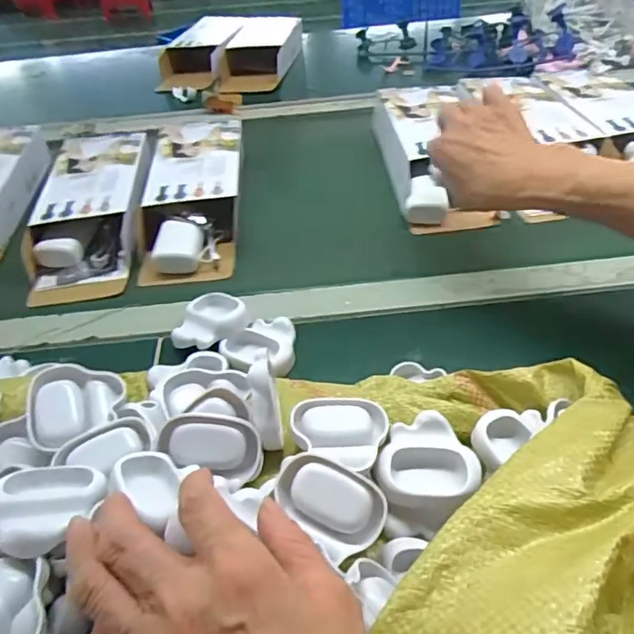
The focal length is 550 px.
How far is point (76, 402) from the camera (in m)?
0.370
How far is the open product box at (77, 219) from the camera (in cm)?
58.9
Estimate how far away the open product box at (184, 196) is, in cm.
59.4
